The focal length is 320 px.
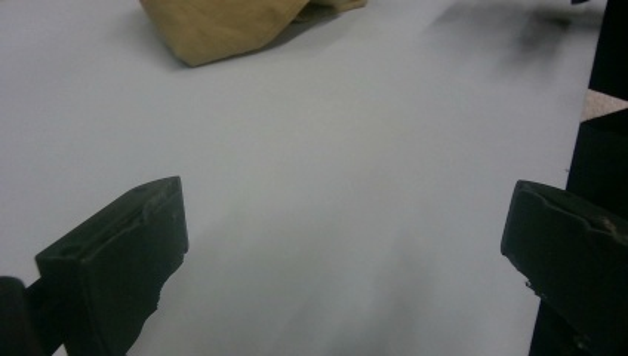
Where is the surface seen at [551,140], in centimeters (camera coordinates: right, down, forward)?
(16.7, -2.7, 22.5)

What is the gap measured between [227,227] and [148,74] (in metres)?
0.152

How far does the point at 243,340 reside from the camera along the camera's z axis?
0.134 metres

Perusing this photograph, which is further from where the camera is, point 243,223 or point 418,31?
point 418,31

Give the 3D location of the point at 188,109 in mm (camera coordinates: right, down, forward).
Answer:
(-87, -48, 223)

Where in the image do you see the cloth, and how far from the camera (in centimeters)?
(224, 24), 24.9 centimeters

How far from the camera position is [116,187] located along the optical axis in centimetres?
17.8

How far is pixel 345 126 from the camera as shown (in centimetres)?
22.0

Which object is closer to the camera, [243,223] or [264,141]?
[243,223]

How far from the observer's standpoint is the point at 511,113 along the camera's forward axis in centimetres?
24.0

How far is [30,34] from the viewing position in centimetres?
27.4

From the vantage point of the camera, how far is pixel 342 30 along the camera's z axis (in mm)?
307

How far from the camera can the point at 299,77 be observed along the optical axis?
10.00 inches

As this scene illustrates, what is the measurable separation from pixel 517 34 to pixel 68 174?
15.78 inches

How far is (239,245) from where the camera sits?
16.1 centimetres

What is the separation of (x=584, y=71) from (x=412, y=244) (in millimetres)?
260

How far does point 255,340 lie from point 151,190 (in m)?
0.087

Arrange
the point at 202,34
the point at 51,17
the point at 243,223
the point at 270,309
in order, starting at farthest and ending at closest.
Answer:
1. the point at 51,17
2. the point at 202,34
3. the point at 243,223
4. the point at 270,309
